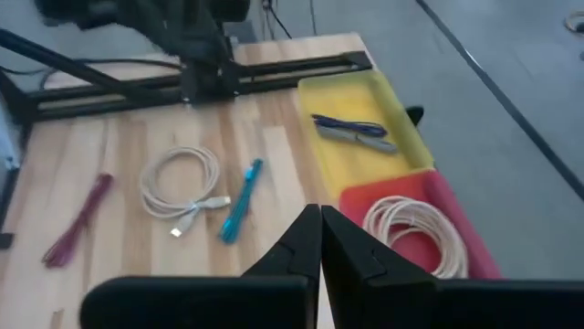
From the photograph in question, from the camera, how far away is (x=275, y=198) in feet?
1.760

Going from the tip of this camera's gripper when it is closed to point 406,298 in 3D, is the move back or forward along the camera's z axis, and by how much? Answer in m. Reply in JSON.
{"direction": "back", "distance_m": 0.067}

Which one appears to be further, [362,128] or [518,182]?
[518,182]

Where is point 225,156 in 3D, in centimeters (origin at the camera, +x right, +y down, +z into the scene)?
(-13.0, -1.9, 57.5)

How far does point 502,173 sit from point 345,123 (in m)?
1.476

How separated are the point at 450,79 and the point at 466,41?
19.41 inches

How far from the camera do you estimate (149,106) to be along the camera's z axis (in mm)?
626

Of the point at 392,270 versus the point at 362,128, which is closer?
the point at 392,270

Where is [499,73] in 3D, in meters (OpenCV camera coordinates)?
(1.444, -0.652, 2.086)

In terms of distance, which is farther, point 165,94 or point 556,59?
point 556,59

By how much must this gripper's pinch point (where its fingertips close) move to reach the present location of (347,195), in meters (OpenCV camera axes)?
(0.076, 0.027, 0.375)

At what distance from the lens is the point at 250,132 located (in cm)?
60.8

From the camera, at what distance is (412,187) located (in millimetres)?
528

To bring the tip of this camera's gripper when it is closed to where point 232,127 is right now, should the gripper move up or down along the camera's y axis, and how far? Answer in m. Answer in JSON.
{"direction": "up", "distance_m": 0.099}

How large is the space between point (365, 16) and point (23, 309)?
256.1 centimetres

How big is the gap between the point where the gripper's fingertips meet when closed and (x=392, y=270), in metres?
0.048

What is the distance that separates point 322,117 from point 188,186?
0.297m

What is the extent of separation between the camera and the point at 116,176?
53.8cm

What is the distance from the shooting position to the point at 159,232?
0.491 metres

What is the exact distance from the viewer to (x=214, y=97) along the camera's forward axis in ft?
2.092

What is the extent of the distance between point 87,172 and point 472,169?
1762 mm

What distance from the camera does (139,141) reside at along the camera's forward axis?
58.2 centimetres

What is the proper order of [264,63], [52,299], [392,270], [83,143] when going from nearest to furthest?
1. [392,270]
2. [52,299]
3. [83,143]
4. [264,63]

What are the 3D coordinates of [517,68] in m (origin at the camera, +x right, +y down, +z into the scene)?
(1.601, -0.697, 2.123)

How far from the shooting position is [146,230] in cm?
49.0

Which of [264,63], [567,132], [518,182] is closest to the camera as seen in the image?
[264,63]

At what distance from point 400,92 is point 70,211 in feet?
6.144
